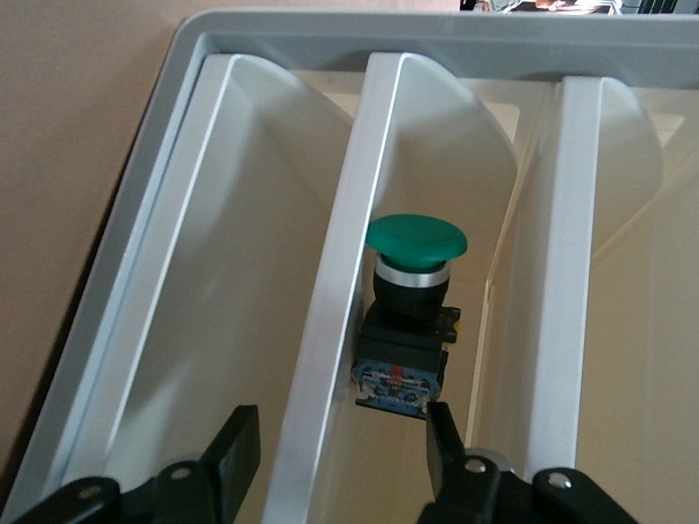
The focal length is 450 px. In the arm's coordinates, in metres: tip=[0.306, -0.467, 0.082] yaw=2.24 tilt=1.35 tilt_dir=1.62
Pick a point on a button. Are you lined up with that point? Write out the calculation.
Button: at (406, 322)
Going straight down, the gripper lands at: (343, 425)
Error right in the picture ~ 0.030 m
Error up in the picture ~ 0.028 m
Picture right, in the arm's axes = (cos(yaw), sin(yaw)) = (cos(2.24), sin(2.24)) = (-0.620, 0.784)
Picture up, in the arm's axes = (-sin(yaw), cos(yaw)) = (-0.784, -0.620)
Move = error right * picture right + error up * picture up = 0.030 * (-0.620, 0.784) + 0.028 * (-0.784, -0.620) = (-0.041, 0.006) m
New position = tip + move = (0.306, -0.467) + (-0.041, 0.006) = (0.265, -0.461) m
Length of the move = sqrt((-0.041)**2 + 0.006**2) = 0.041 m
Lined up (within 0.02 m)? 0.041 >= 0.02, so no
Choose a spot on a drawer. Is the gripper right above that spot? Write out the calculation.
Drawer: at (345, 207)
Going straight down, the gripper lands at: (343, 425)
Error right in the picture ~ 0.032 m
Error up in the picture ~ 0.074 m
Picture right, in the arm's axes = (cos(yaw), sin(yaw)) = (cos(2.24), sin(2.24)) = (-0.620, 0.784)
Picture up, in the arm's axes = (-sin(yaw), cos(yaw)) = (-0.784, -0.620)
Move = error right * picture right + error up * picture up = 0.032 * (-0.620, 0.784) + 0.074 * (-0.784, -0.620) = (-0.078, -0.021) m
New position = tip + move = (0.306, -0.467) + (-0.078, -0.021) = (0.228, -0.488) m
Length of the move = sqrt((-0.078)**2 + (-0.021)**2) = 0.081 m
Lined up (within 0.02 m)? 0.081 >= 0.02, so no
